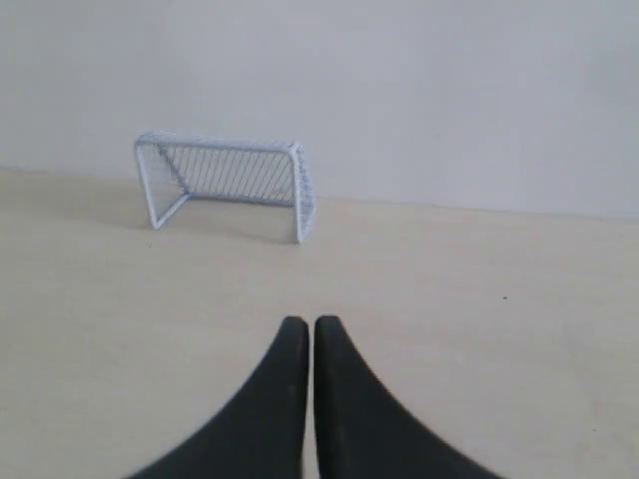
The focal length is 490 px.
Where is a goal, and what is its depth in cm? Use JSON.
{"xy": [181, 169], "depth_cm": 69.3}
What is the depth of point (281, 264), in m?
0.58
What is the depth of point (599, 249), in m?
0.57
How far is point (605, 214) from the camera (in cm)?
62.9
